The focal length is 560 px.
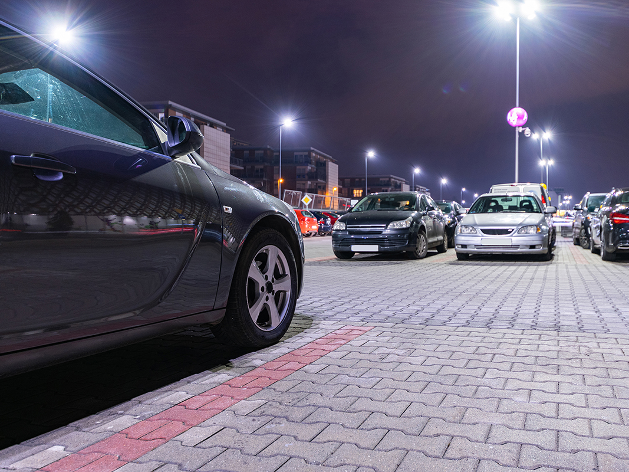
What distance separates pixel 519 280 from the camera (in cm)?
887

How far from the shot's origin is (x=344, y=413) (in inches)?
109

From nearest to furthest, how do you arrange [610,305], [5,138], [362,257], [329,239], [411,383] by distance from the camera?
[5,138] → [411,383] → [610,305] → [362,257] → [329,239]

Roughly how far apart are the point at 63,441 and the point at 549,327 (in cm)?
406

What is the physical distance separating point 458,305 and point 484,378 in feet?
9.56

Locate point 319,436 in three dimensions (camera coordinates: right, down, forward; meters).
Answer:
(0.02, 0.88, 2.47)

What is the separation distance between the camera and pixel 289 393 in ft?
10.0

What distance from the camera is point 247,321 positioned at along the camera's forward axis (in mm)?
3824

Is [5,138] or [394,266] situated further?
[394,266]

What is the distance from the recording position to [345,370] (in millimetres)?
3530

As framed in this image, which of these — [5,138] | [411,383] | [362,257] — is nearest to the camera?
[5,138]

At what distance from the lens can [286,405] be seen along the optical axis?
9.40 ft

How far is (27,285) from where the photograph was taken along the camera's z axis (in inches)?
87.0

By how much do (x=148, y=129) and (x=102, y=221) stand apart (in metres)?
0.96

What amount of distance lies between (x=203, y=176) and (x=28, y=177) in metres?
1.38

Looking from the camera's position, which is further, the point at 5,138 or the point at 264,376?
the point at 264,376

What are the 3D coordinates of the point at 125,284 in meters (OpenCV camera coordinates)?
(-0.92, 0.23, 2.72)

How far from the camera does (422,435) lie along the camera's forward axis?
248cm

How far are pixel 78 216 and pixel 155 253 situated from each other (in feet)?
1.76

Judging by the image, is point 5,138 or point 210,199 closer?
point 5,138

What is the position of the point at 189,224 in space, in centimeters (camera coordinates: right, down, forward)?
(-71, -7, 318)

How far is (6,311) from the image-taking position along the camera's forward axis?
213cm

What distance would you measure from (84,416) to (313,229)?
28500 mm
